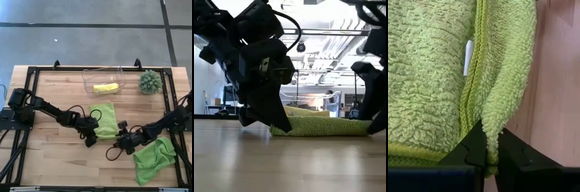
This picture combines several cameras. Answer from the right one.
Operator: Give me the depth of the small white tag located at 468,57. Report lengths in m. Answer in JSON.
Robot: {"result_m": 0.118}
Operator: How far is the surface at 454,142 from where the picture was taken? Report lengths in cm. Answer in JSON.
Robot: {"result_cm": 10.3}
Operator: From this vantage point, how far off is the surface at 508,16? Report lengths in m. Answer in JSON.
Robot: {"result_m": 0.132}
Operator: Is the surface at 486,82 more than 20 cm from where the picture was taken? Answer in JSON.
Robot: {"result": false}
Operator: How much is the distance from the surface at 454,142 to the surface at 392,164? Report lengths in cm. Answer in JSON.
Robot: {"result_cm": 3.4}
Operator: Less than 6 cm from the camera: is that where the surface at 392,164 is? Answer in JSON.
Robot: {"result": false}
